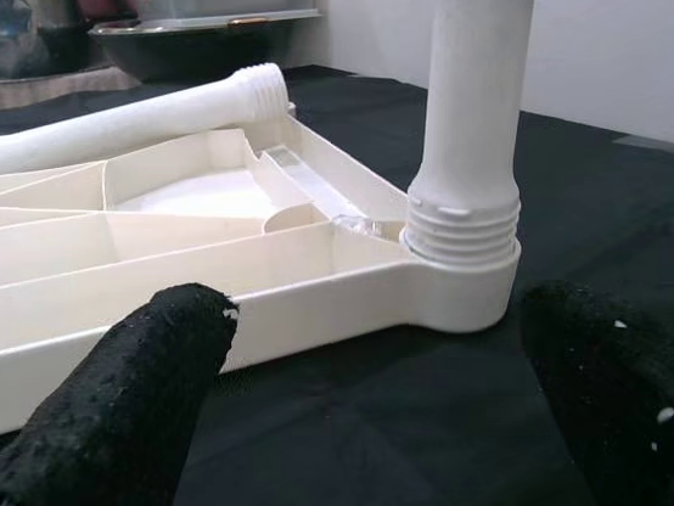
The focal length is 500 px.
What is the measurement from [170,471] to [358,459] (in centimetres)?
10.3

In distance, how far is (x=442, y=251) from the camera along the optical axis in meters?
0.211

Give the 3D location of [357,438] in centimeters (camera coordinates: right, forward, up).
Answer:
(0.7, 17.4, -6.6)

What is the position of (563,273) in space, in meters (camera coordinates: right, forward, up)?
(0.122, 0.267, -0.011)

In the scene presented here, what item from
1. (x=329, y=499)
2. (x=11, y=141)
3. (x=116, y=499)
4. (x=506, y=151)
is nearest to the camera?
(x=116, y=499)

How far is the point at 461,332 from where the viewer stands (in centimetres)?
22.3

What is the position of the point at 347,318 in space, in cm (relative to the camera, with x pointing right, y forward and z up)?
(0.4, 21.3, -2.8)

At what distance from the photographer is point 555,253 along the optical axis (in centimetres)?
28.5

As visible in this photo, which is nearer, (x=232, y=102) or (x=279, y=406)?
(x=279, y=406)

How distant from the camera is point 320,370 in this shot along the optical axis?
0.672ft

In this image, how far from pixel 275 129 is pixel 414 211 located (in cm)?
25.6

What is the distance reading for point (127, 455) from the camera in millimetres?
61

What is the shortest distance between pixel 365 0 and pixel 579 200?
0.534 metres

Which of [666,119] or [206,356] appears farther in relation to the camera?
[666,119]

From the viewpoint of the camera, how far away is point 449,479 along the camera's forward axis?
0.517 ft

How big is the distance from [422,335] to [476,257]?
0.142ft

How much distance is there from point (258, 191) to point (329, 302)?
0.185 m

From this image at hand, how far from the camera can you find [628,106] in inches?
18.10

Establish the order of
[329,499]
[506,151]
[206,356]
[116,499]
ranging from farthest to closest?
[506,151]
[329,499]
[206,356]
[116,499]

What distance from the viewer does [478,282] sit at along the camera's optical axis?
0.693ft

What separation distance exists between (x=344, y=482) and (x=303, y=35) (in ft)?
2.835

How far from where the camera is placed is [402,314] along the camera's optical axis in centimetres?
22.4

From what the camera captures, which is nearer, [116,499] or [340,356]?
[116,499]
